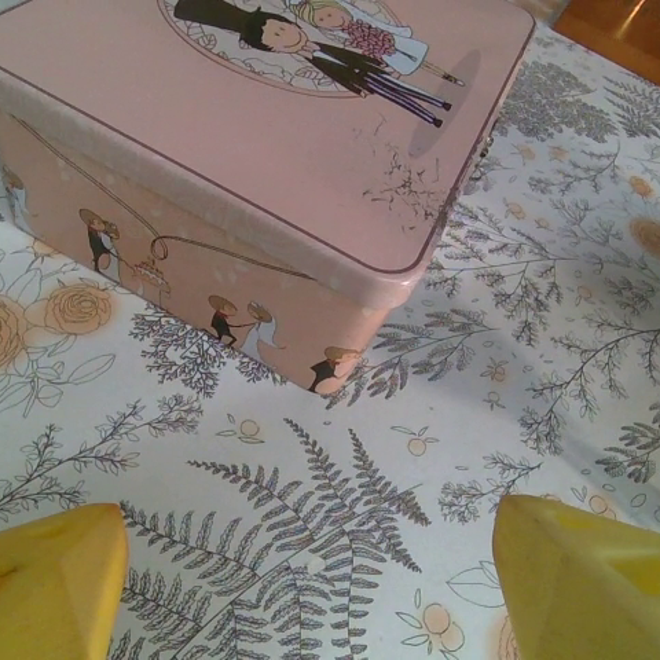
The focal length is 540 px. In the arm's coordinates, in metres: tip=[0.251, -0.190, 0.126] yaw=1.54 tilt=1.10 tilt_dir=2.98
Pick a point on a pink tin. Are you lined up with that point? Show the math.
Pink tin: at (255, 165)
Spot straight below the gripper: (232, 620)
Offset right in the image: about -0.013 m, after correcting for the viewing angle (in raw pixels, the point is right of the landing spot)
Offset up in the image: about 0.123 m
Image right, in the arm's axes = (cos(yaw), sin(yaw)) = (cos(1.54), sin(1.54)) = (0.031, 1.000)
Image up, in the arm's axes = (-sin(yaw), cos(yaw)) = (-1.000, 0.031)
Move = offset right * image right + offset up * image up = -0.013 * (0.031, 1.000) + 0.123 * (-1.000, 0.031) = (-0.123, -0.009) m
Target = tip + move = (0.251, -0.190) + (-0.123, -0.009) = (0.128, -0.199) m
Distance to move = sqrt((-0.123)^2 + (-0.009)^2) = 0.123 m
Lined up (within 0.02 m)? 0.123 >= 0.02, so no
